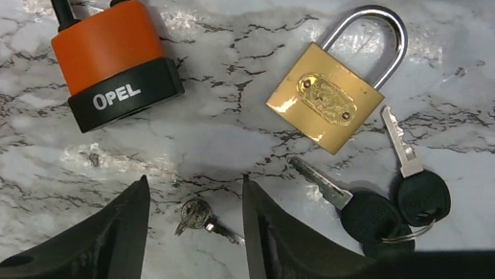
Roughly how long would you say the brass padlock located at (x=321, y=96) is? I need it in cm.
5.7 centimetres
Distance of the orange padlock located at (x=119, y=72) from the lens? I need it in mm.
146 millimetres
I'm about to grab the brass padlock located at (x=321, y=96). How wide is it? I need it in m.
0.035 metres
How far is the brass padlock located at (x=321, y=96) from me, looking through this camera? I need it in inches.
5.9 inches
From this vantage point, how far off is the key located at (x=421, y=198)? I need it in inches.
6.3 inches
